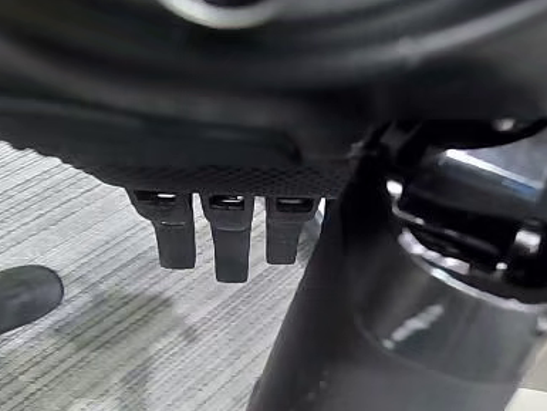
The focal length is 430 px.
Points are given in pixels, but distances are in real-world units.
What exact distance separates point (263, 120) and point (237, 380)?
0.627m

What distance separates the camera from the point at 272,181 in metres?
0.087

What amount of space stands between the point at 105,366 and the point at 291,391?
557 millimetres

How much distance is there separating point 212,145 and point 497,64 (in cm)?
4.0

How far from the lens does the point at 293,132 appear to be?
0.066 meters

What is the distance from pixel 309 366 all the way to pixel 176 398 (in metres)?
0.578

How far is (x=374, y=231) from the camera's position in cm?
7.4

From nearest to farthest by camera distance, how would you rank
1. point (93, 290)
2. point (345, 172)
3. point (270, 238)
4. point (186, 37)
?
point (186, 37) < point (345, 172) < point (270, 238) < point (93, 290)

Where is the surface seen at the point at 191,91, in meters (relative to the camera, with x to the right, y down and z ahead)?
(-0.011, -0.015, 0.060)

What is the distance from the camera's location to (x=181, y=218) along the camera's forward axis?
0.128 meters

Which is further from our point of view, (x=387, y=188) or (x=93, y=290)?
(x=93, y=290)

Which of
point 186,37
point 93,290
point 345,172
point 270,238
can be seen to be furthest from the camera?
point 93,290

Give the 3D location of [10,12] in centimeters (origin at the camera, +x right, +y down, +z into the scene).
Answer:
(-2.9, -2.1, 5.2)

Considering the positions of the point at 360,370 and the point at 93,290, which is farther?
the point at 93,290

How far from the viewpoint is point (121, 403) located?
22.01 inches

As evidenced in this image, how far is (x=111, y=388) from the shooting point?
0.558 meters

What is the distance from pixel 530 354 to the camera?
6.6cm

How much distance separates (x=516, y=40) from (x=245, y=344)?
2.077 feet

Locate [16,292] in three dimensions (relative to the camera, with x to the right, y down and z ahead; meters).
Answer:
(-0.295, 0.100, 0.490)

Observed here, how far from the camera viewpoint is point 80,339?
557 mm

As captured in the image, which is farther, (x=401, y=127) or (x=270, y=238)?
(x=270, y=238)

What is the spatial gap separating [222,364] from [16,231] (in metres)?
0.330

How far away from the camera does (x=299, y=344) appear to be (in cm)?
8.8
